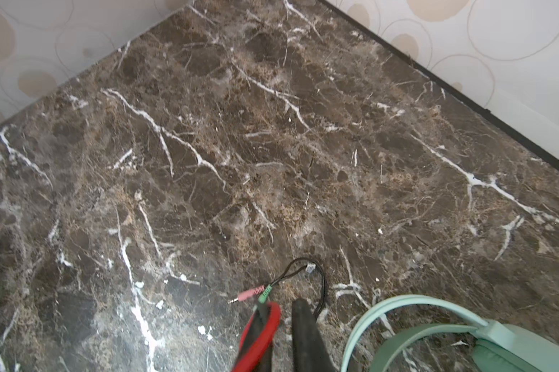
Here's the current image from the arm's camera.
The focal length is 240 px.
### If a tracker's offset is estimated x minus true x (rightward positive), and it put the estimate on the pink plug when the truth was the mint-green headset, is the offset positive or negative?
Negative.

### In a camera frame with z pointing forward, is the z-offset from the pink plug to the mint-green headset positive or negative?
Negative.

### Sweeping a sheet leftward across the whole view, which ends up covered last: the mint-green headset or the pink plug?
The pink plug.

### If the items were listed from top to bottom as they appear in the image, would the mint-green headset come before the pink plug?
No.

